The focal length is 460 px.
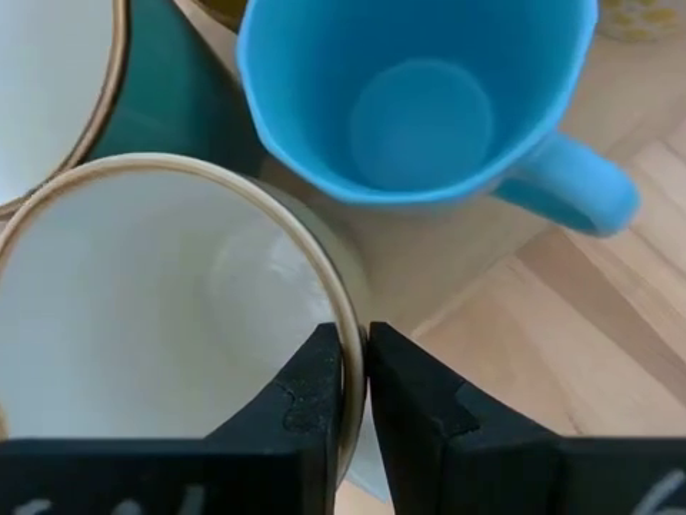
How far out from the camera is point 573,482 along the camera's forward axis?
0.124 ft

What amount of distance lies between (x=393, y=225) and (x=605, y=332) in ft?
0.398

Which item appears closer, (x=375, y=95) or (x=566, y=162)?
(x=566, y=162)

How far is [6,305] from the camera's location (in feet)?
0.385

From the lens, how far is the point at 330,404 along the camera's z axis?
0.071 metres

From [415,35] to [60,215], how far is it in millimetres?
144

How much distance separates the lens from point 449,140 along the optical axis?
203mm

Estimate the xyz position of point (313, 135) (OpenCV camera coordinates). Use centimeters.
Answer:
(-1.1, -4.4, 16.7)

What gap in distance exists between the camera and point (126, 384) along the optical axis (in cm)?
13.5

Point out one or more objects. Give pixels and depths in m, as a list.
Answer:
- blue mug (416, 99): 0.206 m

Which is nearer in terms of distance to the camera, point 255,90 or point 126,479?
point 126,479

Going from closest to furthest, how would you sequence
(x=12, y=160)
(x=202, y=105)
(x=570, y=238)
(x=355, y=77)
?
(x=12, y=160)
(x=202, y=105)
(x=355, y=77)
(x=570, y=238)

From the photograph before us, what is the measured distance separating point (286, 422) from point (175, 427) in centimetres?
9.2

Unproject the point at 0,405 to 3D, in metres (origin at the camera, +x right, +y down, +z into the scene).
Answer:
(-0.093, 0.040, 0.119)

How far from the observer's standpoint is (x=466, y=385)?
75mm

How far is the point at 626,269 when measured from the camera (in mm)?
238

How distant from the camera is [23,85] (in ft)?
0.398

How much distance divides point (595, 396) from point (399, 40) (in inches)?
7.70
